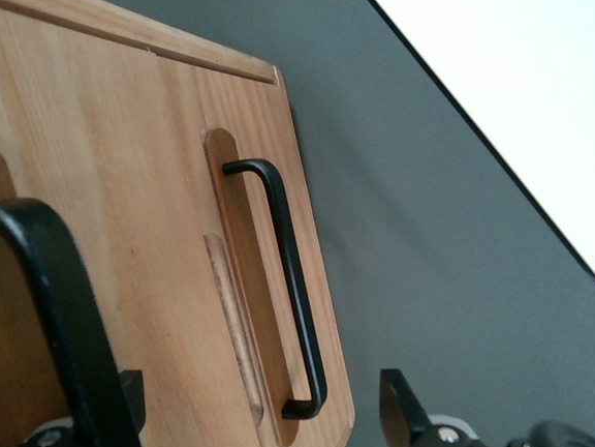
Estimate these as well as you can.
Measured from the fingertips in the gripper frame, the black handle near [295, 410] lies two centimetres to the right, seven centimetres down and ten centimetres forward.
